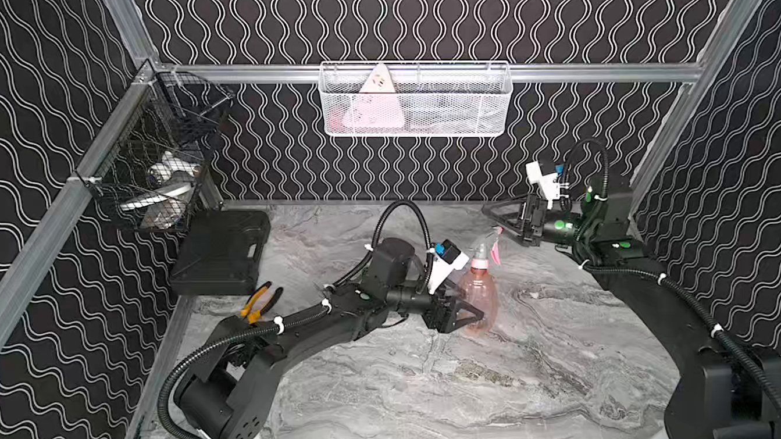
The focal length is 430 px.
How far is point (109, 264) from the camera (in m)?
0.816
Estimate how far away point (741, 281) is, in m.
0.839
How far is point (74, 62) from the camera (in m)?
0.733
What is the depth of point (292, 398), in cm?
88.6
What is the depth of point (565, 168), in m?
0.732
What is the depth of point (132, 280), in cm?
90.8
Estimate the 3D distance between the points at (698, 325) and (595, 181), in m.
0.251
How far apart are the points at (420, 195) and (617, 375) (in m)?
0.674
